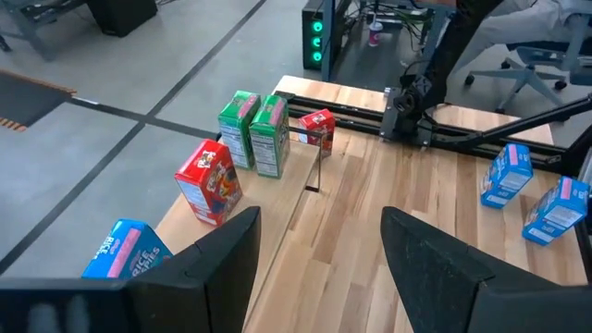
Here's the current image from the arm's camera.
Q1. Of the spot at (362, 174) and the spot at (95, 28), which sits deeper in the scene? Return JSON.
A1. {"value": "spot at (95, 28)"}

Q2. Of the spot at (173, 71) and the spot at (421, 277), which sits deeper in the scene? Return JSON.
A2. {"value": "spot at (173, 71)"}

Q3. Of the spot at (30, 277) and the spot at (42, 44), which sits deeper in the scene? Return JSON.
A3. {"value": "spot at (42, 44)"}

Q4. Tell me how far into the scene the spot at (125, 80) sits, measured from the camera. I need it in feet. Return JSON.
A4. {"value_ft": 8.0}

